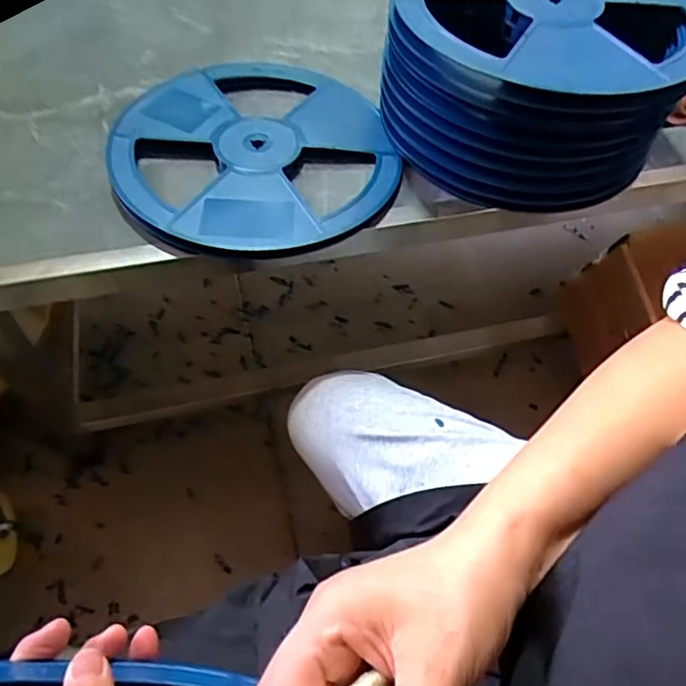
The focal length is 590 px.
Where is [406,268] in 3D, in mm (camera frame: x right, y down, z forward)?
(118, -139, 1106)

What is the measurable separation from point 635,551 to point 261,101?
0.668m

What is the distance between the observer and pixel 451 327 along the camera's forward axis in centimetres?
109.3

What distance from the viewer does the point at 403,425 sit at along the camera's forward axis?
1.864 ft

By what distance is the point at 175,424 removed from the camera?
0.945 metres

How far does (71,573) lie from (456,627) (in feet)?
2.540

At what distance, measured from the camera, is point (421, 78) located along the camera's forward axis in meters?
0.591

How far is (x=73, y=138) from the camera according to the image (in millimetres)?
679

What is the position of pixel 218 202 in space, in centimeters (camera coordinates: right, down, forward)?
(-12.7, -14.3, 60.3)

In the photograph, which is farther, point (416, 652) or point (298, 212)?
point (298, 212)

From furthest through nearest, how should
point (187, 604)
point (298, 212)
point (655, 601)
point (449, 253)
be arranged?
point (449, 253)
point (187, 604)
point (298, 212)
point (655, 601)

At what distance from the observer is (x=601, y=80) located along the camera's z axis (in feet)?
1.672

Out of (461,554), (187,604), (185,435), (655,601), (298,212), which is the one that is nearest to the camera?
(655,601)

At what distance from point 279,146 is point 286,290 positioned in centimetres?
45.4

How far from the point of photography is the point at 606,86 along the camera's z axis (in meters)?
0.505

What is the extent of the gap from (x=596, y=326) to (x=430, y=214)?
372mm

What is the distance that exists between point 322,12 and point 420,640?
91.1cm

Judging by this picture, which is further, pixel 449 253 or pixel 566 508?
pixel 449 253

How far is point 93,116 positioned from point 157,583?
62.2 cm

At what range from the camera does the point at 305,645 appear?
22.1 centimetres

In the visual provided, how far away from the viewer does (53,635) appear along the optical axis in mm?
295

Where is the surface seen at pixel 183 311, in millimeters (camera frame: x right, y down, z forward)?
(-289, -58, 1071)

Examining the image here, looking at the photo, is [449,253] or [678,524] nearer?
[678,524]
